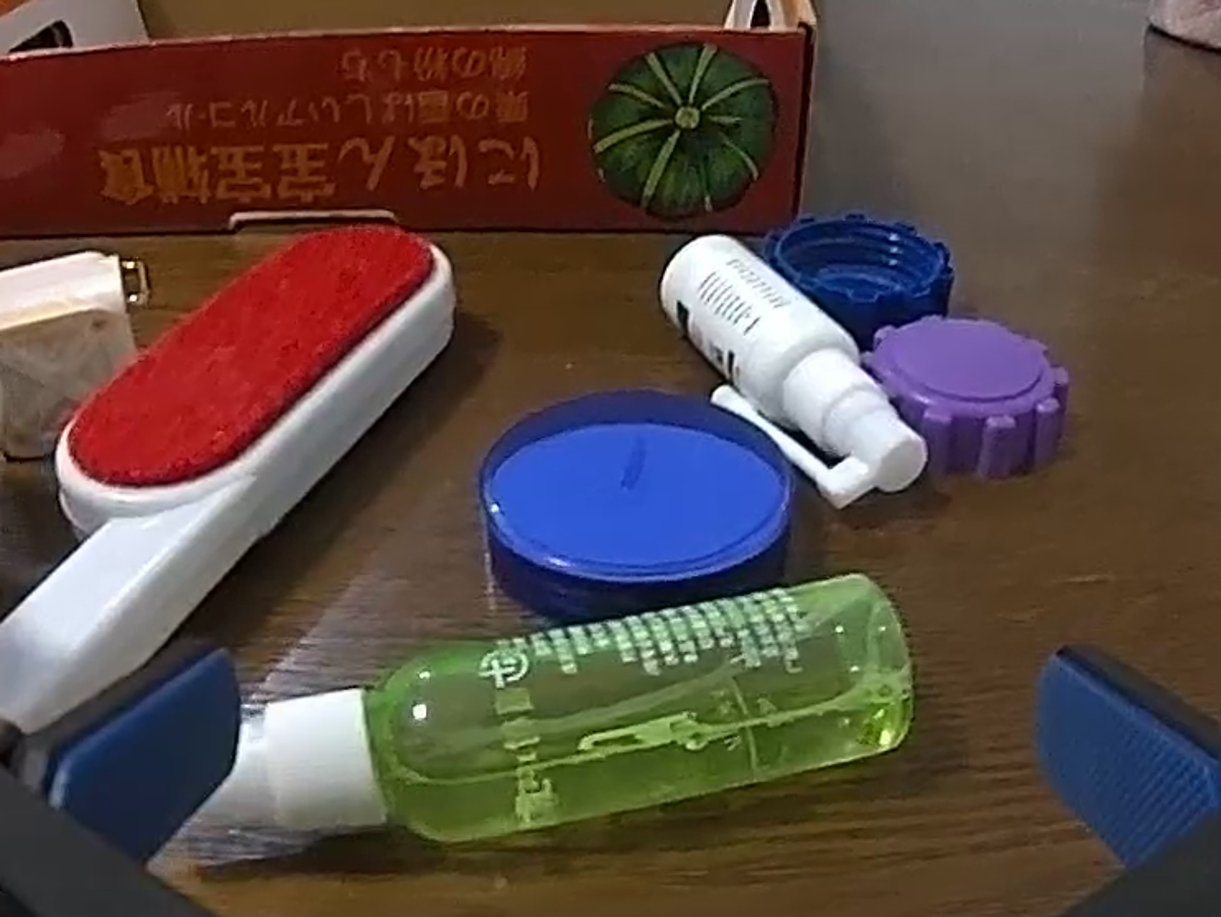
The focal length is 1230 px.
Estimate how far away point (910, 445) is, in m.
0.262
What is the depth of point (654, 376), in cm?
32.2
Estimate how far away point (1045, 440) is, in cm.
28.4
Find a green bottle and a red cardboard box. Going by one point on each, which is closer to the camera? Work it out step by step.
Green bottle: pixel (560, 726), depth ≈ 18.2 cm
Red cardboard box: pixel (533, 71), depth ≈ 36.6 cm
Depths: 18.2 < 36.6
Closer to the camera: green bottle
